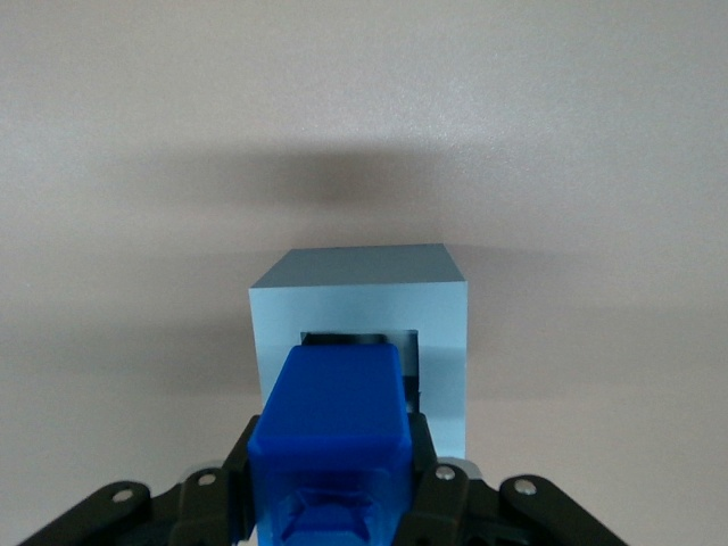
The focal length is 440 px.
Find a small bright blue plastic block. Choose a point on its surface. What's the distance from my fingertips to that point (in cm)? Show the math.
Where the fingertips would meet: pixel (341, 424), depth ≈ 15.5 cm
Small bright blue plastic block: pixel (330, 446), depth ≈ 12.0 cm
Ahead = object depth − fingertip depth = 12.0 − 15.5 = -3.5 cm
Right of the fingertips ≈ -0.1 cm
Down from the fingertips ≈ -0.6 cm
Distance = √(ahead² + right² + down²) = √((-3.5)² + (-0.1)² + (-0.6)²) = 3.6 cm
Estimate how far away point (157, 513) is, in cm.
10.0
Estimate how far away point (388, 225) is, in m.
0.25
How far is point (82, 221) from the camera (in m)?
0.26
